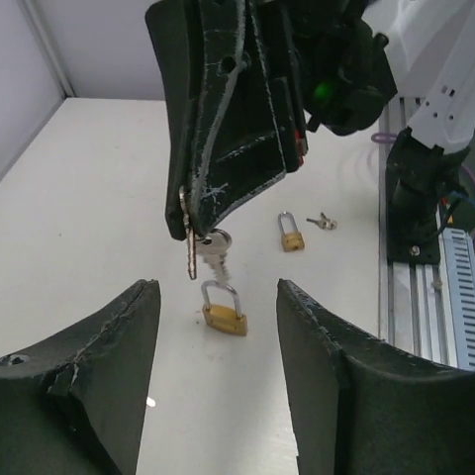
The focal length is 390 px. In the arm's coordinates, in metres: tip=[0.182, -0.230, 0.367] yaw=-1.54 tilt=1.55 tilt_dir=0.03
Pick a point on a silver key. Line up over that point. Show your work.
Silver key: at (214, 246)
Going straight down, the gripper lands at: (254, 458)
Offset right in the image: about -0.004 m
Offset up in the image: about 0.035 m
Image right, in the arm's axes = (cos(yaw), sin(yaw)) = (cos(-1.54), sin(-1.54)) = (0.031, -1.000)
Image up, in the arm's axes = (-sin(yaw), cos(yaw)) = (1.000, 0.031)
Move = offset right * image right + offset up * image up = -0.004 * (0.031, -1.000) + 0.035 * (1.000, 0.031) = (0.035, 0.005) m
Target = tip + move = (0.182, -0.230) + (0.035, 0.005) = (0.217, -0.225) m
Length of the move = sqrt(0.035^2 + 0.005^2) = 0.035 m
Lined up before moving (within 0.02 m)? 0.035 >= 0.02, so no
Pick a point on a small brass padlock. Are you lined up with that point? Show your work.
Small brass padlock: at (291, 239)
Going straight down, the gripper lands at: (254, 458)
Offset right in the image: about 0.070 m
Offset up in the image: about 0.286 m
Image right, in the arm's axes = (cos(yaw), sin(yaw)) = (cos(-1.54), sin(-1.54)) = (0.031, -1.000)
Image up, in the arm's axes = (-sin(yaw), cos(yaw)) = (1.000, 0.031)
Move = offset right * image right + offset up * image up = 0.070 * (0.031, -1.000) + 0.286 * (1.000, 0.031) = (0.288, -0.061) m
Target = tip + move = (0.182, -0.230) + (0.288, -0.061) = (0.470, -0.291) m
Length of the move = sqrt(0.288^2 + (-0.061)^2) = 0.294 m
Lined up (within 0.02 m)? 0.294 >= 0.02, so no
